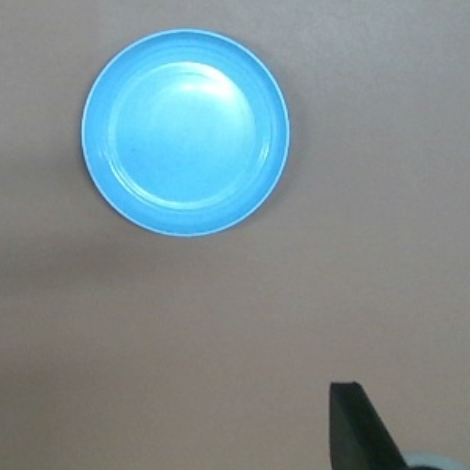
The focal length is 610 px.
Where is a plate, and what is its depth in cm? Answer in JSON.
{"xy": [184, 118], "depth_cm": 59.3}
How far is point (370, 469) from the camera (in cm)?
11.4
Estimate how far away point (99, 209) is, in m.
0.615
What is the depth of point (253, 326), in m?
0.630
